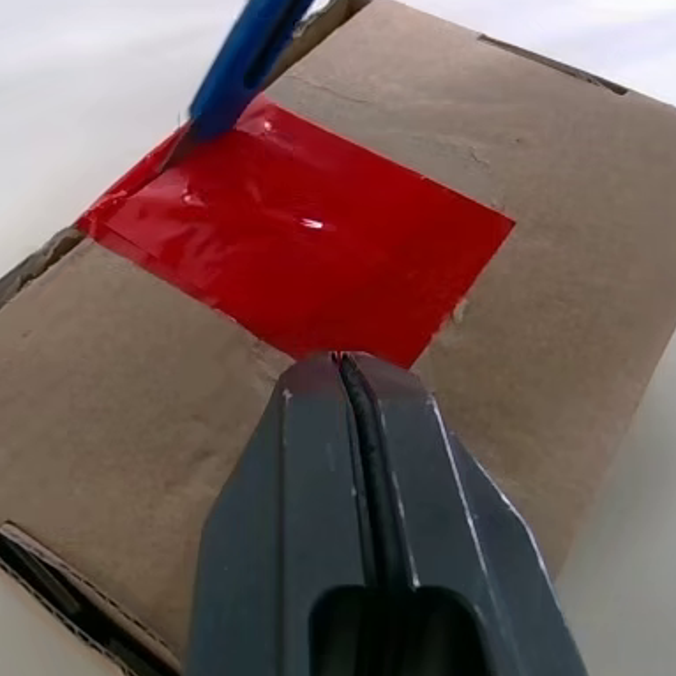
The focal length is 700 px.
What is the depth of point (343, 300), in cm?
11.1
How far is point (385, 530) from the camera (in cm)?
6.2
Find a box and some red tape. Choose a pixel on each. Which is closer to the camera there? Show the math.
Box: pixel (64, 422), depth ~ 9.6 cm
Red tape: pixel (330, 249), depth ~ 11.7 cm
Compare the depths: 9.6 < 11.7
Answer: box
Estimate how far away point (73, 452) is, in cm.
9.4
